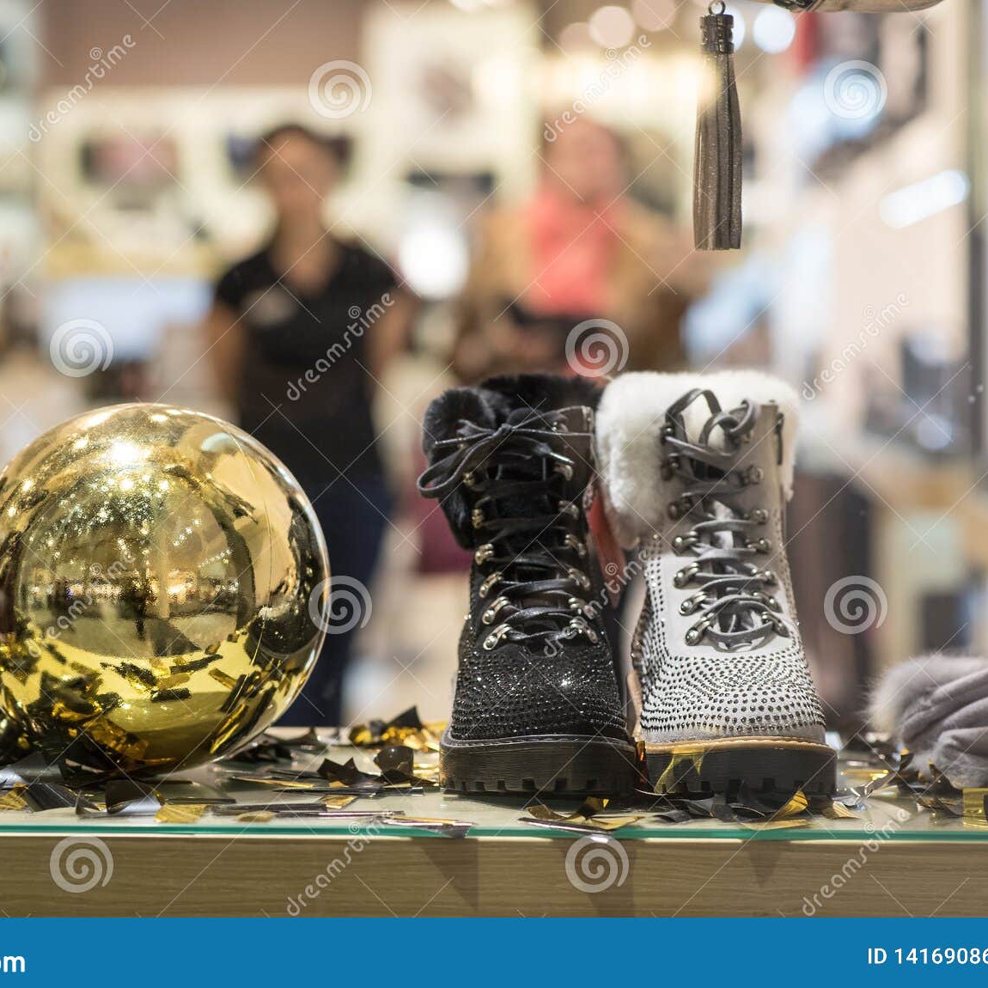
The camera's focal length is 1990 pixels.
1. To pick up the gold confetti piece at (583, 816), how wide is it across, in millimeters? Use a full sentence.
Width-wise, the gold confetti piece at (583, 816) comes in at 13 mm.
2. Need the gold confetti piece at (583, 816)'s length. Report lengths in millimeters. Use a full sentence.
End to end, the gold confetti piece at (583, 816) spans about 58 mm.
3. How far is it from the black winter boot at (526, 594) over to the gold mirror ball ornament at (143, 586), in millimeters? Use a full sentence.
A string stretched from the black winter boot at (526, 594) to the gold mirror ball ornament at (143, 586) would measure 212 mm.
4. how far is it the gold confetti piece at (583, 816) to the rhinestone studded boot shaft at (714, 584)
Report lengths in millimeters. Use a full sentence.
In the real scene, the gold confetti piece at (583, 816) and the rhinestone studded boot shaft at (714, 584) are separated by 155 mm, point to point.
